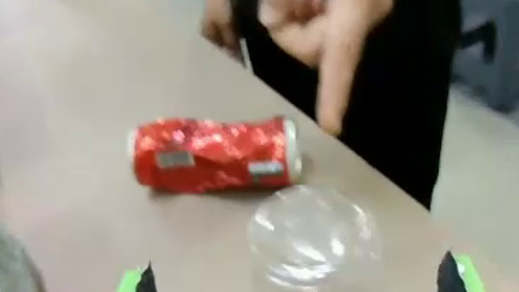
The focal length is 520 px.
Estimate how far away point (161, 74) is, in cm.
54.9
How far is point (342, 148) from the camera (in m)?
0.415
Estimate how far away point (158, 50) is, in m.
0.596
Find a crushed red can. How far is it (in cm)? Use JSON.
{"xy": [179, 155], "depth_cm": 37.9}
